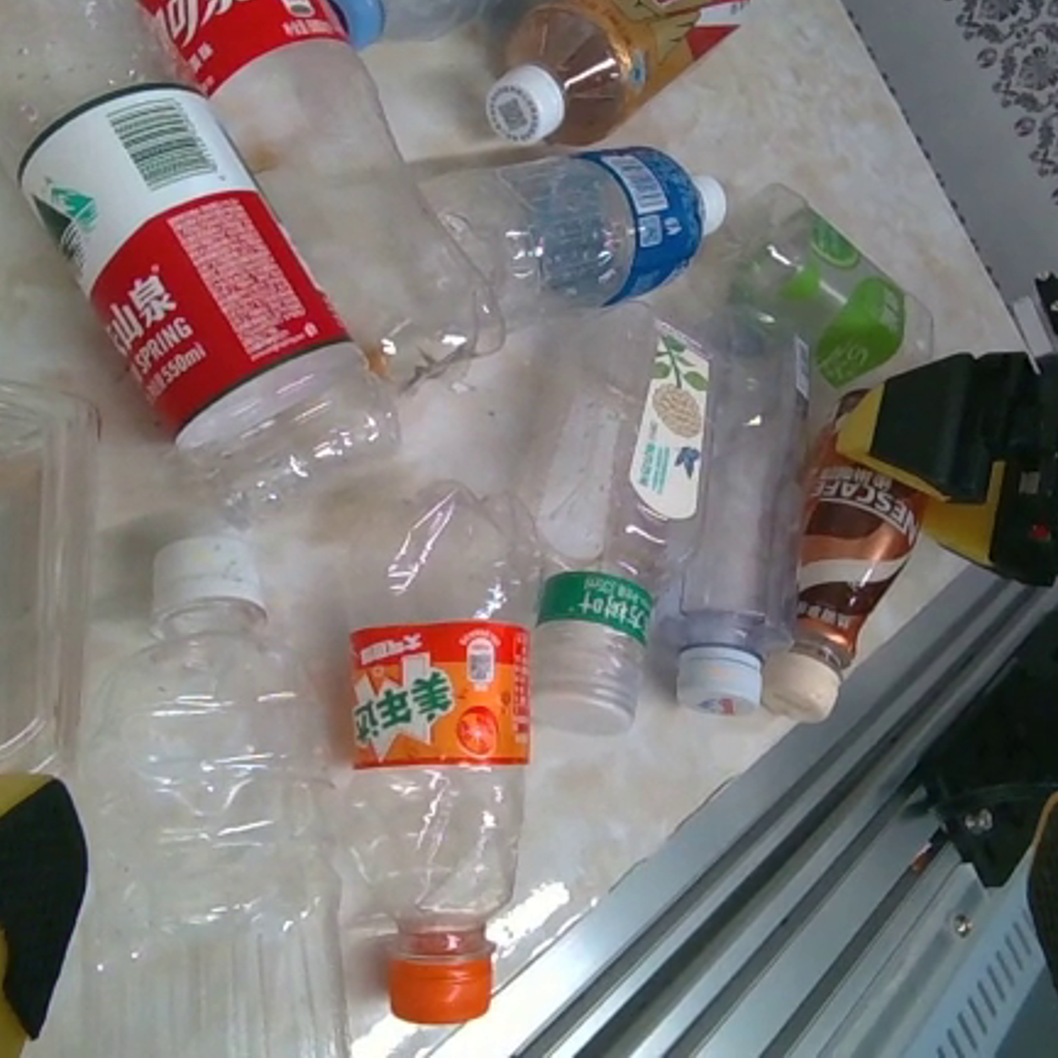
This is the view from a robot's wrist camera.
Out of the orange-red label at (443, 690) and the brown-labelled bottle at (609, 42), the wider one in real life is the brown-labelled bottle.
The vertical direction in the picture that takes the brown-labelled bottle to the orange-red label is down.
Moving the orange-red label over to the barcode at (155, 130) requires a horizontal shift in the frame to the left.
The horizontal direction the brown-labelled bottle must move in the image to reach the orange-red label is left.
